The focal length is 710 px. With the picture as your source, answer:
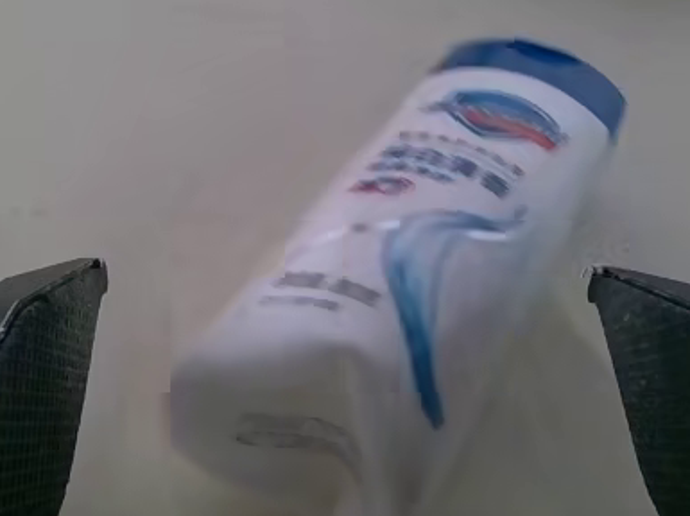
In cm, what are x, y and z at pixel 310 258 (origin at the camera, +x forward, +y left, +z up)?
(10.4, 0.5, 0.0)

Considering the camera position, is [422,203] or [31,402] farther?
[422,203]

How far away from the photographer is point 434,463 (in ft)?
0.337

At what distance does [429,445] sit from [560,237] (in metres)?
0.054

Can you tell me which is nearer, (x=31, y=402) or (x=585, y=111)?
(x=31, y=402)

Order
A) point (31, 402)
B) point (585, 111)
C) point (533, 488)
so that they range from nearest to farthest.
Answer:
point (31, 402), point (533, 488), point (585, 111)

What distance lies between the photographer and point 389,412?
9.7cm

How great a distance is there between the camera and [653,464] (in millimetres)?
89

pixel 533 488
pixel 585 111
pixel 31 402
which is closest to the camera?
pixel 31 402

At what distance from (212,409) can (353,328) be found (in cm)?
2.3

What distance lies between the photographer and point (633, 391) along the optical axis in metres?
0.095

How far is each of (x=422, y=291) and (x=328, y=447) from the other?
26 mm

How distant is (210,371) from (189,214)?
0.217 ft

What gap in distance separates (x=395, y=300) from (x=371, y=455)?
2.2 cm

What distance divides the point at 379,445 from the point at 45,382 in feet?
0.147

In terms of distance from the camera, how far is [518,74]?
0.534 feet

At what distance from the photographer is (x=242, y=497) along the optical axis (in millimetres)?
109

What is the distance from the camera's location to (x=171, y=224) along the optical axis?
151 millimetres

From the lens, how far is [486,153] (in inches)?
5.62

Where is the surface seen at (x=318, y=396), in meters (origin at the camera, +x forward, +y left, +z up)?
(0.095, 0.004, -0.019)

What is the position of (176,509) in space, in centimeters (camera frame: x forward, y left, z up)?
(10.4, 2.5, -3.8)

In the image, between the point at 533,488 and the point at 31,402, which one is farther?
the point at 533,488

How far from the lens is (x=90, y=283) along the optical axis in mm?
95
